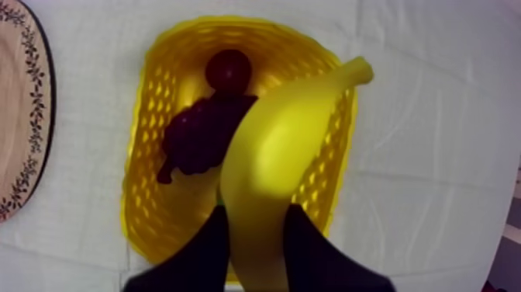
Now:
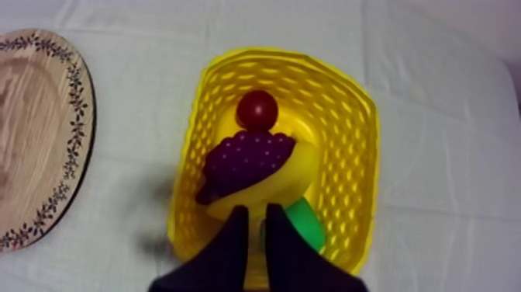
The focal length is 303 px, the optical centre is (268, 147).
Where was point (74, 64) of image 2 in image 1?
[28, 27]
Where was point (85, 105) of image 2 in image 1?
[42, 73]
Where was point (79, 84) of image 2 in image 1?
[34, 50]
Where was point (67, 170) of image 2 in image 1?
[32, 144]
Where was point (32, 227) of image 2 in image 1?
[11, 201]
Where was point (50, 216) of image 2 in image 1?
[25, 190]
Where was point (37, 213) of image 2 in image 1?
[13, 188]
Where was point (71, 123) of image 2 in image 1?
[31, 94]
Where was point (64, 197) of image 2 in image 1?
[34, 171]
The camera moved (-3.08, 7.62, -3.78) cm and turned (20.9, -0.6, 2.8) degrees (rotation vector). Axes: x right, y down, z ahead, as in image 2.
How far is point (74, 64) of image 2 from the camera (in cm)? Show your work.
In image 1: (28, 27)
Lens distortion: too large to triangulate
Estimated depth ≈ 30.8 cm
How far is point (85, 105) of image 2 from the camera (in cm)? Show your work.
In image 1: (42, 73)
Lens distortion: too large to triangulate
Estimated depth ≈ 30.1 cm
